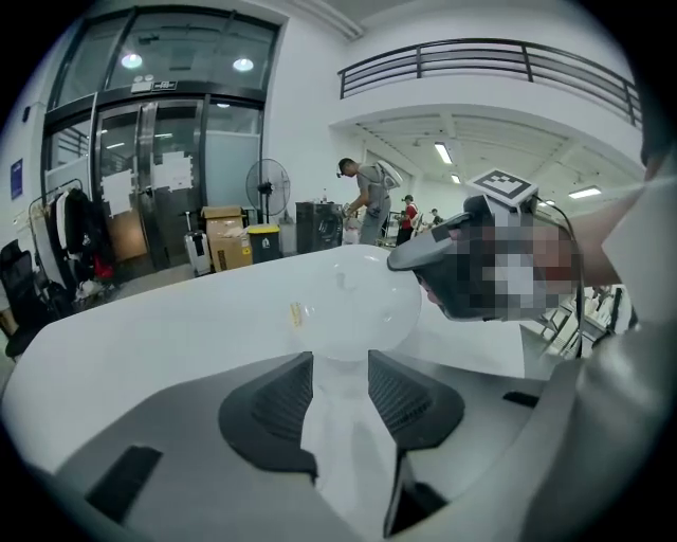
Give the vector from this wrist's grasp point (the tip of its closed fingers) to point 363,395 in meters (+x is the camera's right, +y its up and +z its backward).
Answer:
(0.019, -0.075, -0.034)

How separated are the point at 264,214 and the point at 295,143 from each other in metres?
1.304

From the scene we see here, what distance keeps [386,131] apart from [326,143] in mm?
1527

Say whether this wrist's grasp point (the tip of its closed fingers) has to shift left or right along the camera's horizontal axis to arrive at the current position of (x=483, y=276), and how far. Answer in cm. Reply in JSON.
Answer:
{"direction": "right", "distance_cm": 14.1}

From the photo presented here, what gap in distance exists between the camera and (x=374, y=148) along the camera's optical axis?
11.192ft

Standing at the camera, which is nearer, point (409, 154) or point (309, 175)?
point (309, 175)

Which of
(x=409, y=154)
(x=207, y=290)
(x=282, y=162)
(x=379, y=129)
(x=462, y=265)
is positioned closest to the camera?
(x=462, y=265)

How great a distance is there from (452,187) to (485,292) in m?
6.277

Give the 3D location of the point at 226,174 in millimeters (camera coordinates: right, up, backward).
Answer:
(-1703, 1545, -1944)

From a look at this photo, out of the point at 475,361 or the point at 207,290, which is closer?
the point at 475,361

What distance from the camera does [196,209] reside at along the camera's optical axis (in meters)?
1.800

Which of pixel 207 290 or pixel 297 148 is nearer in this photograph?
pixel 207 290

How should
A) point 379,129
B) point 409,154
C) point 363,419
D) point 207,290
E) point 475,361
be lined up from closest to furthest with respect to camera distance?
point 363,419 → point 475,361 → point 207,290 → point 379,129 → point 409,154

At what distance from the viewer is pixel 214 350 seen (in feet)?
0.553

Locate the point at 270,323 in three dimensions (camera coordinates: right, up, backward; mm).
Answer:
(-103, -76, -230)

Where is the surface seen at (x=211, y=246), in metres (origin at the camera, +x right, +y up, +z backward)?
(-1.456, 0.322, -1.554)

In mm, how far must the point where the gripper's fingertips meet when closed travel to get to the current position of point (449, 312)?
132

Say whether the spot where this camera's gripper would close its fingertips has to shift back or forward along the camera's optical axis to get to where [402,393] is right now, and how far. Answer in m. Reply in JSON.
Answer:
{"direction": "back", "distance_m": 0.045}

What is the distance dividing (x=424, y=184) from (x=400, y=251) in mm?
6619

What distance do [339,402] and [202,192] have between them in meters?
2.860

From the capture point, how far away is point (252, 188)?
2325 mm

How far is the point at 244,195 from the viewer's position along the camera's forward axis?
7.486ft

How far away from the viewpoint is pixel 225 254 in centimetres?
167.6

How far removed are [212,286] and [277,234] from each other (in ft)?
5.863

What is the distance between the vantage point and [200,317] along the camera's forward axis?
0.708 ft

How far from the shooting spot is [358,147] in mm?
3058

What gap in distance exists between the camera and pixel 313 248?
7.960ft
